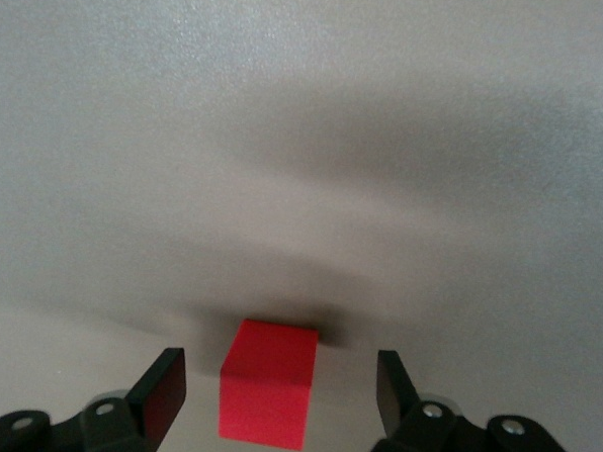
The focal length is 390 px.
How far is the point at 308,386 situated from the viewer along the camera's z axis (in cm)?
13.5

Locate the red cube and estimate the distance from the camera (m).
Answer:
(268, 383), 0.137 m

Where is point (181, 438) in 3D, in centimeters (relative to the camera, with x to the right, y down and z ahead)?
(-5.9, 10.5, 19.1)

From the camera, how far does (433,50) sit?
0.392ft

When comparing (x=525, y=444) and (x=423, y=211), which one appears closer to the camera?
(x=525, y=444)

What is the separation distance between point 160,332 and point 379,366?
0.094m

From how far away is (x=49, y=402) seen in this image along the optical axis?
0.192 metres

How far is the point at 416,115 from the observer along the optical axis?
0.126m

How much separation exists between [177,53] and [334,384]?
142 millimetres

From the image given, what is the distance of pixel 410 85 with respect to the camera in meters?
0.123

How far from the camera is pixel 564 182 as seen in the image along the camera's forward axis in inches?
5.01

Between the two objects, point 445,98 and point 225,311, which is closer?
point 445,98

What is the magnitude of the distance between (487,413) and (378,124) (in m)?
0.128

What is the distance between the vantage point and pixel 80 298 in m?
0.168

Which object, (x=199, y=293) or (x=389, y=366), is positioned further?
(x=199, y=293)

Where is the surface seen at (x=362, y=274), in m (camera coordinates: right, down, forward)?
(0.023, 0.018, 0.147)

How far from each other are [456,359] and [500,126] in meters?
0.089

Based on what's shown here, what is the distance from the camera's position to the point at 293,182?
138mm
